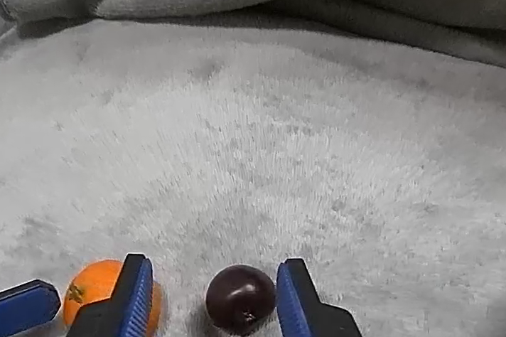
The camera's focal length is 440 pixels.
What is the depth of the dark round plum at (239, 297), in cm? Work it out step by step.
Real span ≈ 2.2 cm
Opposite edges: (215, 275), (262, 320)
Span in pixels = √((262 - 215)² + (320 - 275)²) = 65 px
Distance = focal length × real span / span in pixels = 440 × 2.2 / 65 = 14.9 cm
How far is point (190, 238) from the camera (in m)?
0.175
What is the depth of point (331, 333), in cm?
8.7
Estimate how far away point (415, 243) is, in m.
0.142
